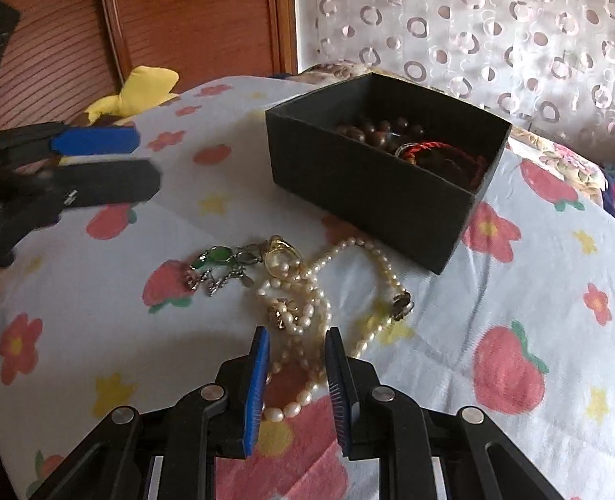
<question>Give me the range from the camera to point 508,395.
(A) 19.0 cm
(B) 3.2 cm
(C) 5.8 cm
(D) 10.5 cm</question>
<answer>(D) 10.5 cm</answer>
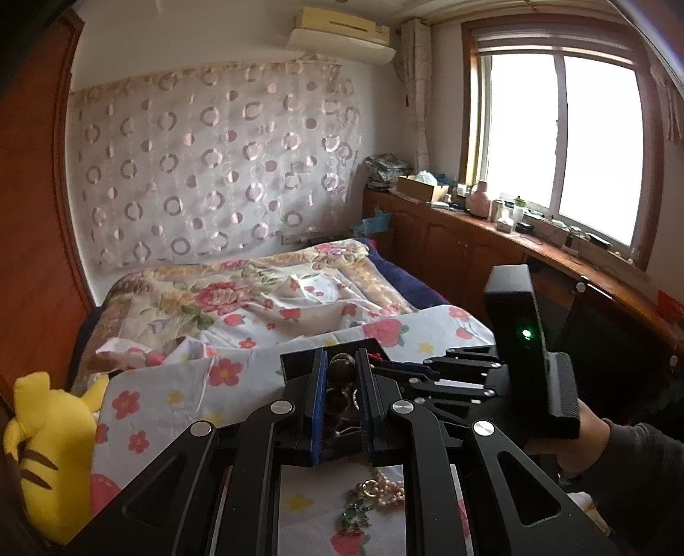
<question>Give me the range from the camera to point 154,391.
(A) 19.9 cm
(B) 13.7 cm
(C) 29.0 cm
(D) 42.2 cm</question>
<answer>(C) 29.0 cm</answer>
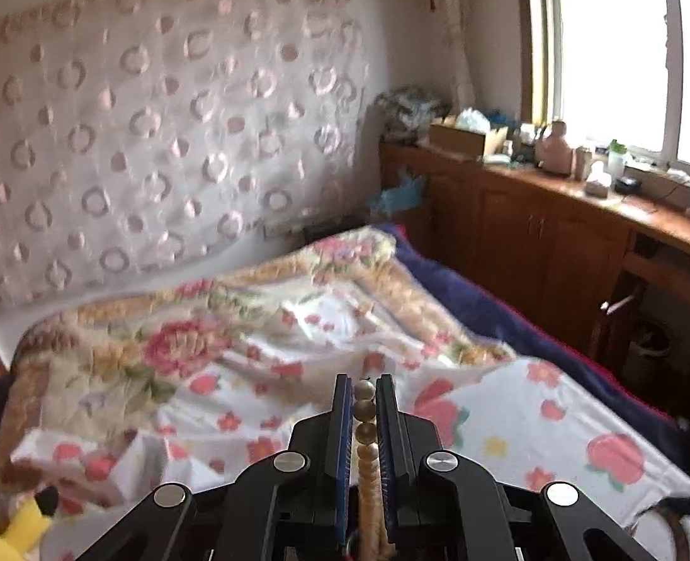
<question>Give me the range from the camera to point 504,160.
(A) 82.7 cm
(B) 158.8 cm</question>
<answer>(B) 158.8 cm</answer>
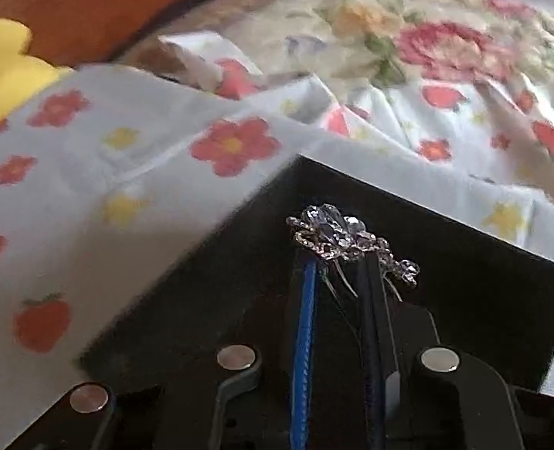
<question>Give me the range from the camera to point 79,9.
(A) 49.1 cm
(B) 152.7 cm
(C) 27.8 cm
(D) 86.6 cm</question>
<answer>(D) 86.6 cm</answer>
